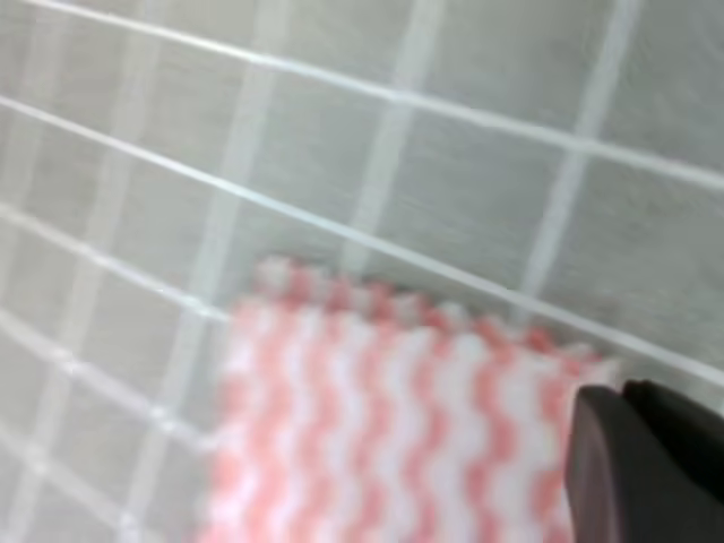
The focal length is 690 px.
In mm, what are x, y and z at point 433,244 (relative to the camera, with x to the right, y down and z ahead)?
(22, -12, 181)

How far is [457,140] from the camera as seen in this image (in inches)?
7.05

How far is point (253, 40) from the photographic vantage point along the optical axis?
21.2 centimetres

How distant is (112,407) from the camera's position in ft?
0.774

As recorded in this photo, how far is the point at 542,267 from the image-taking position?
0.168 m

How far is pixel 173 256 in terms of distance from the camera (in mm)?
226

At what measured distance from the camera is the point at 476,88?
177 millimetres

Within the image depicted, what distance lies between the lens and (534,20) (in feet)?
0.559

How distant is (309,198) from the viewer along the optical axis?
201 millimetres

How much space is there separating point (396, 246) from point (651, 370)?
7.0 centimetres

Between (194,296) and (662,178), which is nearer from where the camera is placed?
(662,178)

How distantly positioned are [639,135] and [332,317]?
9.1 centimetres

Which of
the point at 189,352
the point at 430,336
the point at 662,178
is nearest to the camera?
the point at 662,178

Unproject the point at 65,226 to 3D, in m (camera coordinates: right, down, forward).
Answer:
(-0.103, -0.023, 0.252)

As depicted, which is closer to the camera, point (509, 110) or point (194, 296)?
point (509, 110)

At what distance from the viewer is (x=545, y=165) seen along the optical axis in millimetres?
168

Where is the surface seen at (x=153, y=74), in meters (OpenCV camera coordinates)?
(-0.066, -0.073, 0.233)

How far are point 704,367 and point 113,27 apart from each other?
213mm

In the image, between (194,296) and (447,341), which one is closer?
(447,341)

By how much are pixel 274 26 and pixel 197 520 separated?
0.153 meters

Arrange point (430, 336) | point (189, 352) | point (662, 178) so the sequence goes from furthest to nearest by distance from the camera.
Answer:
point (189, 352)
point (430, 336)
point (662, 178)

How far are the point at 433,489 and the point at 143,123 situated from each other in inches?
6.01

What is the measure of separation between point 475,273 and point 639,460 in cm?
9.5
